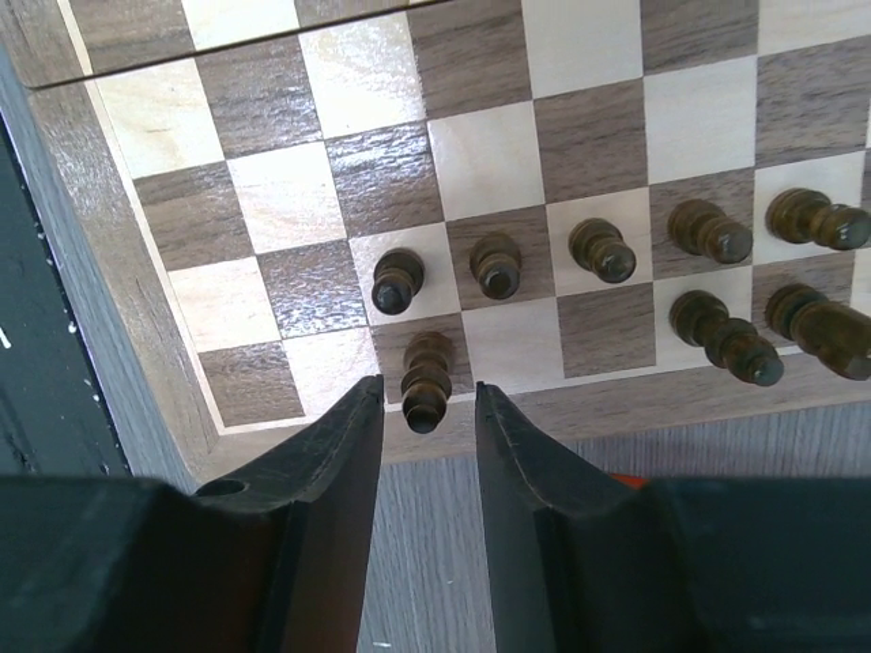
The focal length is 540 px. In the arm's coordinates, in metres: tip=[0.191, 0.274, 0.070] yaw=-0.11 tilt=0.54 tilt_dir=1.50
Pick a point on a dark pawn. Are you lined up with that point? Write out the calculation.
Dark pawn: pixel (398, 275)
Going straight down, the gripper lands at: (427, 390)
Offset right in the picture ≈ -0.008 m
Offset up in the picture ≈ 0.031 m
Picture right, in the arm's axes = (cos(yaw), sin(yaw)) = (cos(-0.11), sin(-0.11)) = (0.994, -0.110)
Picture up, in the arm's axes = (-sin(yaw), cos(yaw)) = (0.110, 0.994)
Move = offset right * picture right + offset up * picture up = -0.008 * (0.994, -0.110) + 0.031 * (0.110, 0.994) = (-0.005, 0.032) m
Target = tip + move = (0.191, 0.274) + (-0.005, 0.032) = (0.186, 0.306) m
Distance to move = sqrt((-0.005)^2 + 0.032^2) = 0.032 m
Lined up (within 0.02 m)? 0.032 >= 0.02, so no
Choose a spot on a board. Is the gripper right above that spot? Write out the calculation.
Board: pixel (276, 162)
Going straight down, the gripper lands at: (427, 390)
Offset right in the picture ≈ -0.046 m
Offset up in the picture ≈ 0.059 m
Picture right, in the arm's axes = (cos(yaw), sin(yaw)) = (cos(-0.11), sin(-0.11)) = (0.994, -0.110)
Picture up, in the arm's axes = (-sin(yaw), cos(yaw)) = (0.110, 0.994)
Move = offset right * picture right + offset up * picture up = -0.046 * (0.994, -0.110) + 0.059 * (0.110, 0.994) = (-0.039, 0.064) m
Target = tip + move = (0.191, 0.274) + (-0.039, 0.064) = (0.152, 0.338) m
Distance to move = sqrt((-0.039)^2 + 0.064^2) = 0.075 m
Lined up (within 0.02 m)? 0.075 >= 0.02, so no
